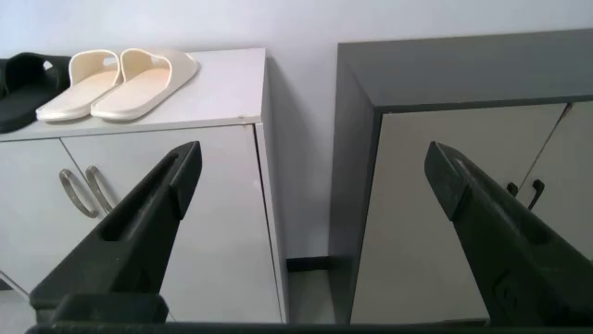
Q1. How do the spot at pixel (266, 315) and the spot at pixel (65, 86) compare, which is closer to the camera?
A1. the spot at pixel (65, 86)

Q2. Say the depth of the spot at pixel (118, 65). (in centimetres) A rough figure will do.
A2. 47 cm

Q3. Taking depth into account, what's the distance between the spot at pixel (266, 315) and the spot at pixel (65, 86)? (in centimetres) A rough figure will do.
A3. 57 cm

